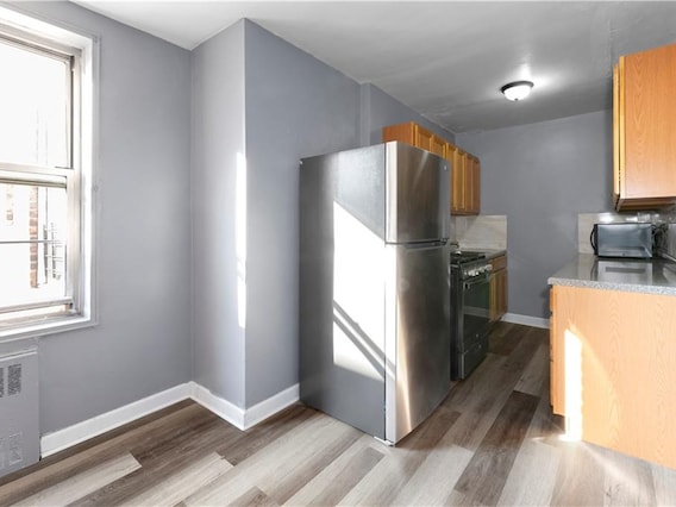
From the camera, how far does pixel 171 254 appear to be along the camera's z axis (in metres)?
2.46

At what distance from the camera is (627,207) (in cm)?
319

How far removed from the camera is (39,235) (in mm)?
2051

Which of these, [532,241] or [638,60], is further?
[532,241]

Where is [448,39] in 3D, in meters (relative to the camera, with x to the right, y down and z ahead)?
(0.76, -1.48, 2.44)

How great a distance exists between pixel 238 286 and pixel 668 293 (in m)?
2.31

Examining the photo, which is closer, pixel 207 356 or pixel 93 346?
pixel 93 346

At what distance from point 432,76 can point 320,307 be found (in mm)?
2217

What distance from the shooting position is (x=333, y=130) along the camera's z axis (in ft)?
9.39

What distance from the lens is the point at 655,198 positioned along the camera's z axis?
192cm

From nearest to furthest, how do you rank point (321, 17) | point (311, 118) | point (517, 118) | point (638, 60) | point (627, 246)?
1. point (638, 60)
2. point (321, 17)
3. point (311, 118)
4. point (627, 246)
5. point (517, 118)

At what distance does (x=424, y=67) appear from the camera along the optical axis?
9.42 feet

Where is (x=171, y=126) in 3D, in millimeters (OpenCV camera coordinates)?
(-1159, -883, 2429)

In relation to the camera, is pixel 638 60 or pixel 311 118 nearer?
pixel 638 60

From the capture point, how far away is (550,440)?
2036 millimetres

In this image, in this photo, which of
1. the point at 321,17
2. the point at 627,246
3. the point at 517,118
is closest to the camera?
the point at 321,17

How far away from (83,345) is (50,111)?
142cm

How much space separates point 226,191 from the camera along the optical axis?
229cm

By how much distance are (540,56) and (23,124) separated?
3475 millimetres

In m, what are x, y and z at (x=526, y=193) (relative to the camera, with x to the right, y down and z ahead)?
(2.39, -0.76, 4.49)

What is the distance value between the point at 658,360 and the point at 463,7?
7.19 ft

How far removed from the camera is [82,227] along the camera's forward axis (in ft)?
6.99

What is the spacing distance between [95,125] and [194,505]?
2118mm
